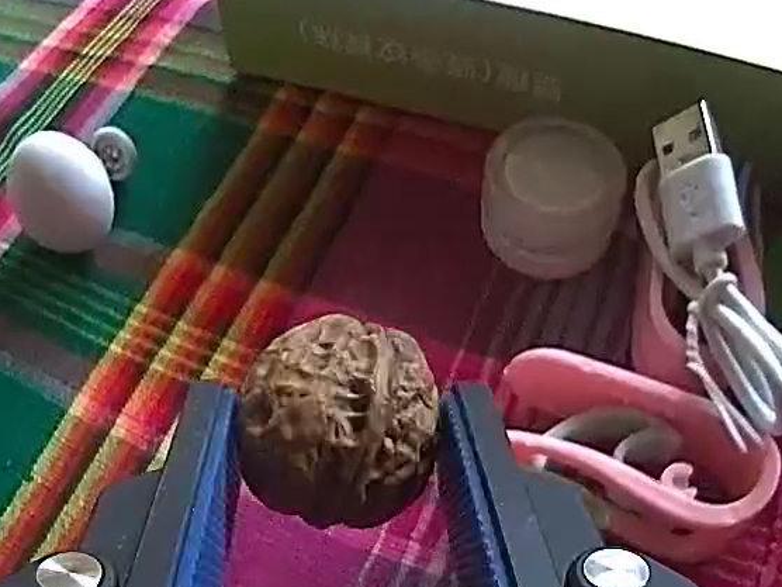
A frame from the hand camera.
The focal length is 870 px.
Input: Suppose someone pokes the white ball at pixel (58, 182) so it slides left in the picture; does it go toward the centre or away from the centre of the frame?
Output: away from the centre
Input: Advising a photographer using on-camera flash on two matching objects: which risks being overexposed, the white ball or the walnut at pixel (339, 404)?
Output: the walnut
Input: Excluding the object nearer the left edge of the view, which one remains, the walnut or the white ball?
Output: the walnut
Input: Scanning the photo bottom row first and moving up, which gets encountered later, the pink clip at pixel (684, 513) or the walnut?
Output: the walnut
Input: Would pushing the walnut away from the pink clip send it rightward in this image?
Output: no
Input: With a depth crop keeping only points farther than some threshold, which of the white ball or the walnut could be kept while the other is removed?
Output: the white ball
